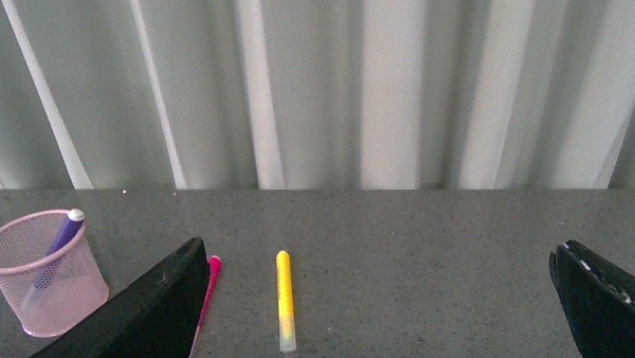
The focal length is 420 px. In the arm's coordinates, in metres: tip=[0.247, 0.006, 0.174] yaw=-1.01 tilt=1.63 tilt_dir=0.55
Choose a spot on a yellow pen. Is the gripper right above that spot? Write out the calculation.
Yellow pen: at (286, 301)
Spot straight below the gripper: below the picture
Offset right in the picture ≈ -0.070 m
Offset up in the picture ≈ 0.251 m
Picture right, in the arm's axes = (cos(yaw), sin(yaw)) = (cos(-1.01), sin(-1.01)) = (0.532, -0.847)
Picture up, in the arm's axes = (-sin(yaw), cos(yaw)) = (0.847, 0.532)
Move = offset right × picture right + offset up × picture up = -0.070 × (0.532, -0.847) + 0.251 × (0.847, 0.532) = (0.175, 0.193) m
New position = tip + move = (0.247, 0.006) + (0.175, 0.193) = (0.422, 0.199) m
Length of the move = √(0.175² + 0.193²) = 0.261 m
Lined up (within 0.02 m)? 0.261 ≥ 0.02, so no
